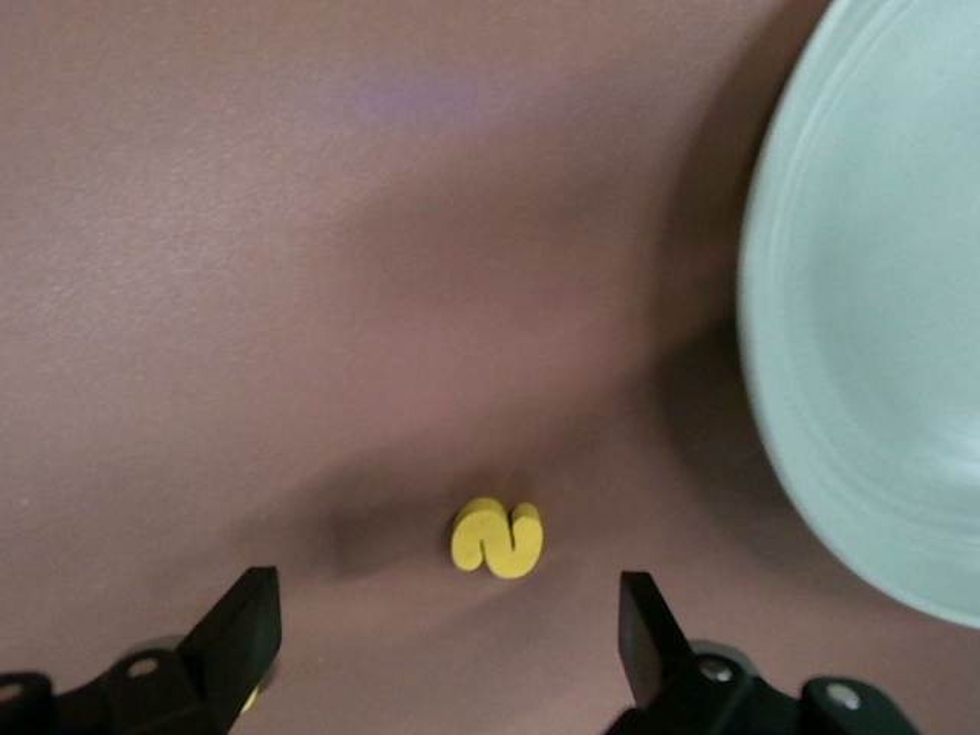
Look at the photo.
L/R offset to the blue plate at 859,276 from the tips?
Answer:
For the blue plate at 859,276: 106 millimeters right.
